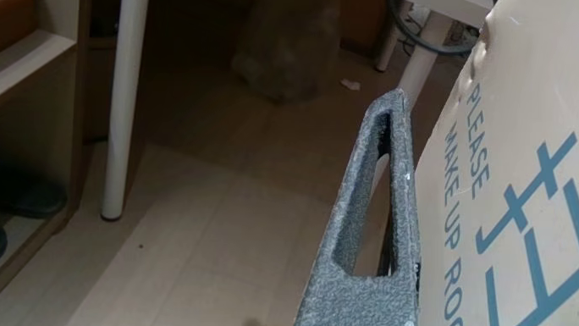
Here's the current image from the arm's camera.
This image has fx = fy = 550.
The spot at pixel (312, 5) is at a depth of 156 cm.
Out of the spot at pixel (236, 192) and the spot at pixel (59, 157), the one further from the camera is the spot at pixel (236, 192).
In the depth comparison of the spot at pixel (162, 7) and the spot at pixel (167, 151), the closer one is the spot at pixel (167, 151).
